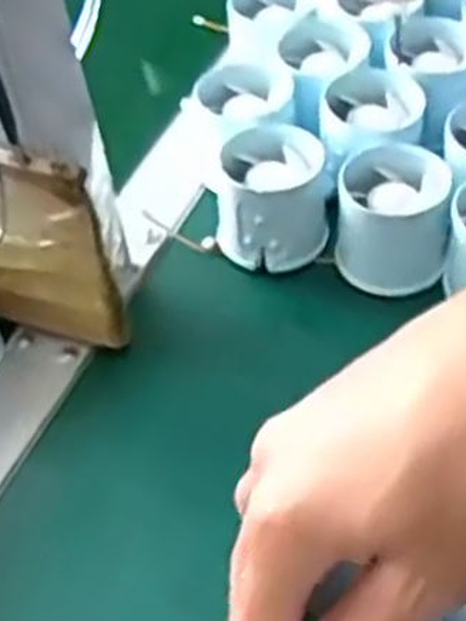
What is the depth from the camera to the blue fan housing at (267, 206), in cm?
52.4
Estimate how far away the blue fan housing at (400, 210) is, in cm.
50.6
